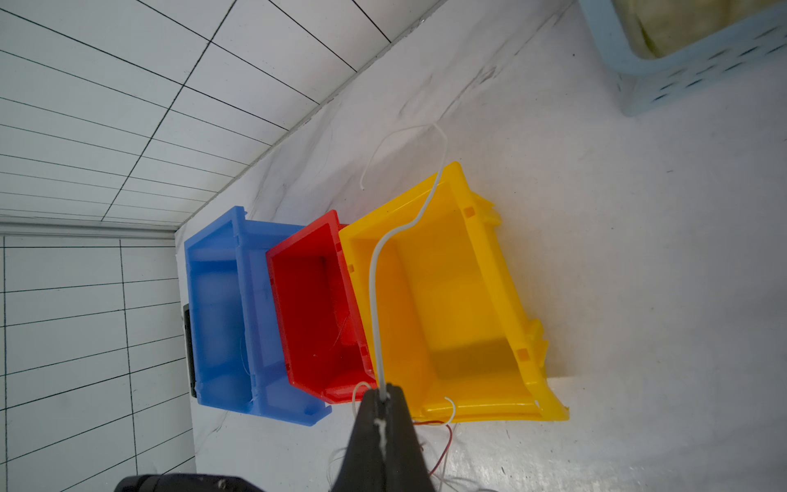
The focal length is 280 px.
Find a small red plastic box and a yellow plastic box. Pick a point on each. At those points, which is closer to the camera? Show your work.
Small red plastic box: at (321, 329), depth ~ 33.8 cm
Yellow plastic box: at (463, 344), depth ~ 26.1 cm
Comparison: 26.1 < 33.8
Closer to the camera: yellow plastic box
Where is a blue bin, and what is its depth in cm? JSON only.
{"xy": [239, 356], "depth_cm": 39.9}
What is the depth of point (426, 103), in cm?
28.8
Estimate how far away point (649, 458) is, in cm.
18.8
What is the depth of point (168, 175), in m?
0.516
